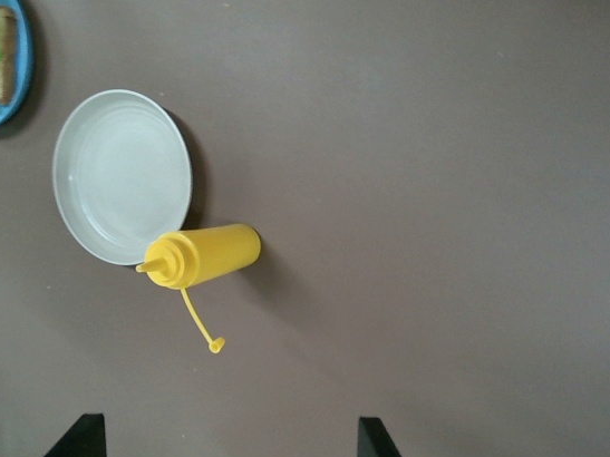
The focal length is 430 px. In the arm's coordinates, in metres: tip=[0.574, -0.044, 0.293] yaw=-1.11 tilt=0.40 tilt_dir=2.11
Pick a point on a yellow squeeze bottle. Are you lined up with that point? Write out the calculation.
Yellow squeeze bottle: at (183, 259)
Spot straight below the gripper: (364, 288)
Offset right in the image: about -0.116 m
Offset up in the image: about 0.043 m
Image right, in the arm's axes = (cos(yaw), sin(yaw)) = (cos(-1.11), sin(-1.11)) = (0.445, -0.896)
Image up, in the arm's axes = (-sin(yaw), cos(yaw)) = (0.896, 0.445)
Move = offset right * image right + offset up * image up = -0.116 * (0.445, -0.896) + 0.043 * (0.896, 0.445) = (-0.013, 0.123) m
New position = tip + move = (0.574, -0.044) + (-0.013, 0.123) = (0.561, 0.079) m
Length of the move = sqrt((-0.013)^2 + 0.123^2) = 0.124 m
Lined up (within 0.02 m)? 0.124 >= 0.02, so no
